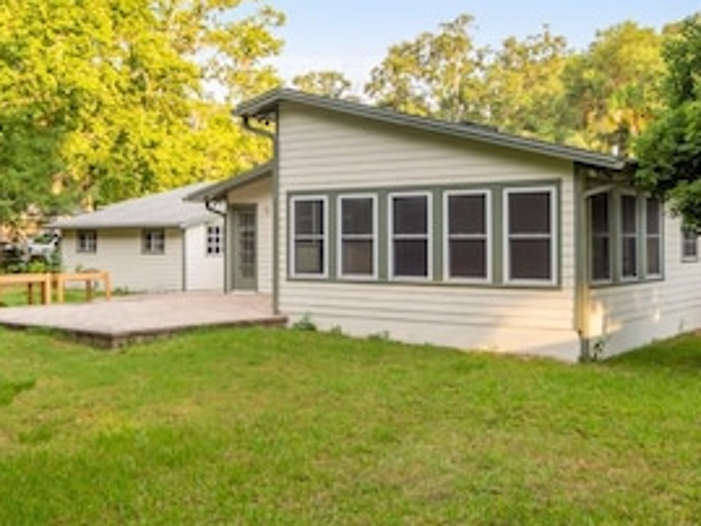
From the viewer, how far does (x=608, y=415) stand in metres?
6.89

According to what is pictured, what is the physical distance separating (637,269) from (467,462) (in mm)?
6519

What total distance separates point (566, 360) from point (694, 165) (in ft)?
9.23

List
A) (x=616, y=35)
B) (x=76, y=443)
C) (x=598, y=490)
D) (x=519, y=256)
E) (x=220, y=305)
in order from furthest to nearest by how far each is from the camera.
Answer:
(x=616, y=35) > (x=220, y=305) > (x=519, y=256) > (x=76, y=443) > (x=598, y=490)

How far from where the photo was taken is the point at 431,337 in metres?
11.1

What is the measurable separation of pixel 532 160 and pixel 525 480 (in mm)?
5535

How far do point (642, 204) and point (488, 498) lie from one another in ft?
24.5

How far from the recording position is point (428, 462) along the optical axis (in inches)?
224

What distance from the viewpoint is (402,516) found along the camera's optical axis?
4.64m

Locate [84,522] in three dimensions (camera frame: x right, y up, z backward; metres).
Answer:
(-1.46, -1.42, -4.64)

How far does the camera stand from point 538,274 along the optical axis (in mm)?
10091

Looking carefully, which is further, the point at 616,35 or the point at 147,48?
the point at 616,35

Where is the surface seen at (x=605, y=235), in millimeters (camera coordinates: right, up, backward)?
(3388, 371, -10327)

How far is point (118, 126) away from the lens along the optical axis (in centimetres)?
2873

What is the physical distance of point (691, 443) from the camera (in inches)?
234

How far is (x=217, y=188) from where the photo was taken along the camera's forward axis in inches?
675

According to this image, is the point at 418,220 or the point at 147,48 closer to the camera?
the point at 418,220

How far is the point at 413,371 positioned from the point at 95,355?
4.17 metres

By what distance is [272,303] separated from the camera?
1347 centimetres

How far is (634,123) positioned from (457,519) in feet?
108

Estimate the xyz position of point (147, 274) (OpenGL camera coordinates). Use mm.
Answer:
(-5271, -260, -21447)

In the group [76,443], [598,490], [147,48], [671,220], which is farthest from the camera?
[147,48]

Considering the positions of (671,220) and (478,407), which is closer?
(478,407)
